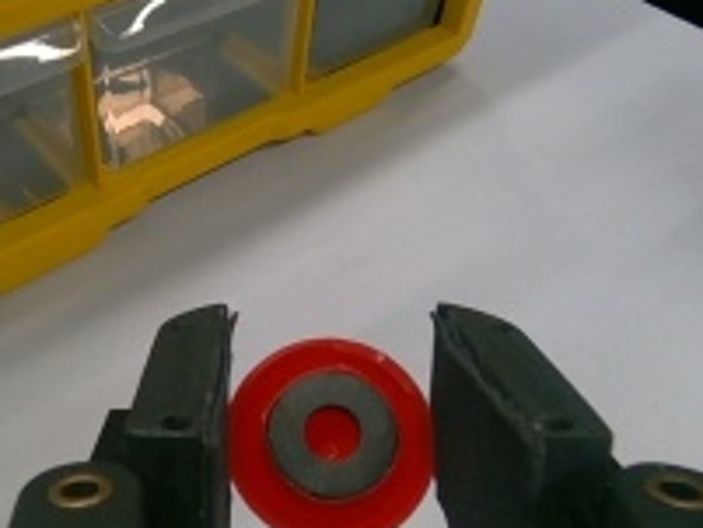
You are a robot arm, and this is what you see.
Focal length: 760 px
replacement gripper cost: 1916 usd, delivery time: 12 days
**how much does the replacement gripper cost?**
the replacement gripper costs 1916 usd.

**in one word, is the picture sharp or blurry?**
blurry

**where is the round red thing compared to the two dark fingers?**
between the two fingers

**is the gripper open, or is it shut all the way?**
it's partly open, with its fingers on either side of an object.

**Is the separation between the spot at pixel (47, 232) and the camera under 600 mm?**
Yes

